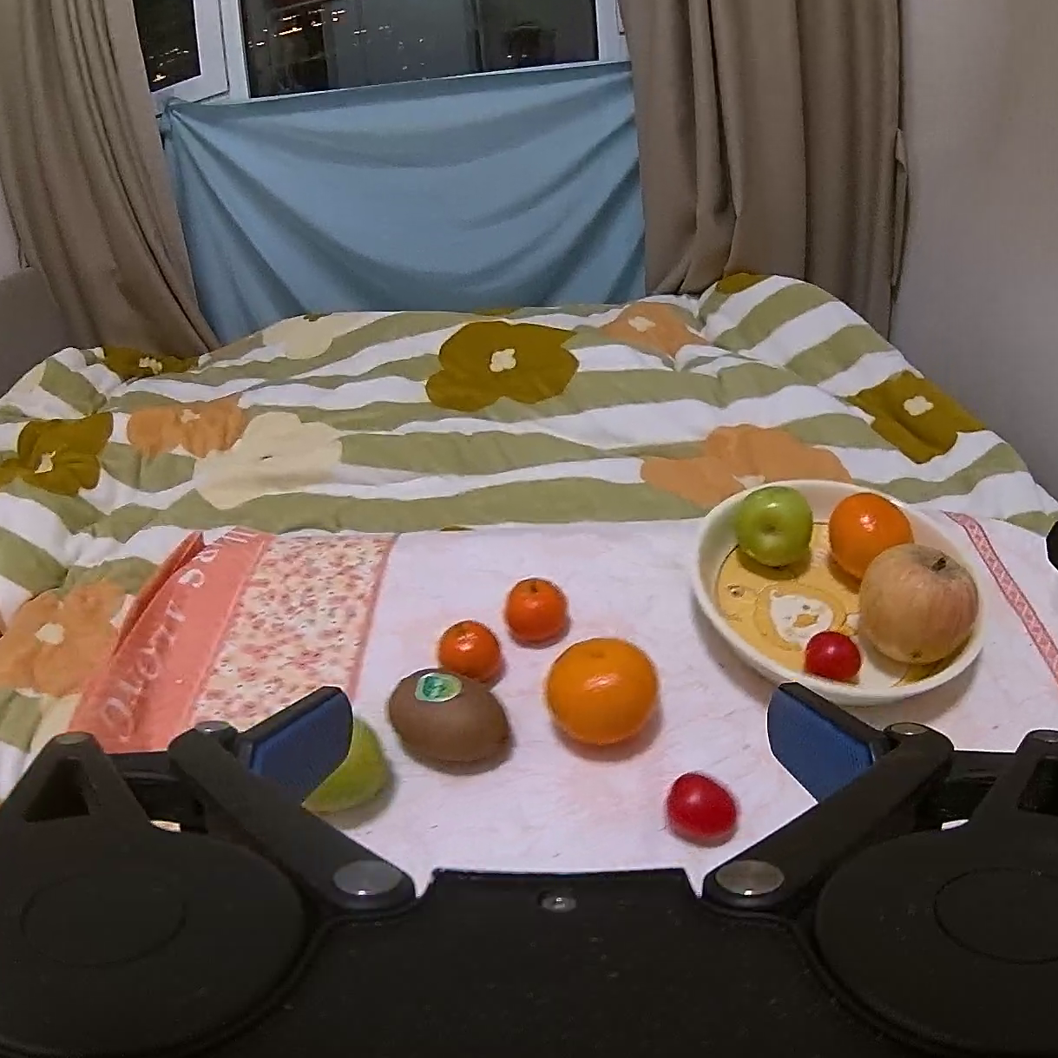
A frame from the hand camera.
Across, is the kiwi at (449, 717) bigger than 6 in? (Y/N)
N.

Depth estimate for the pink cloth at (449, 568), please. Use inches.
17.8 in.

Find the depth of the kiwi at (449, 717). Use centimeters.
31.3 cm.

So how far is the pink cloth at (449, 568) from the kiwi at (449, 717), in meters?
0.158 m.

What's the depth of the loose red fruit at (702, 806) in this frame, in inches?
10.9 in.

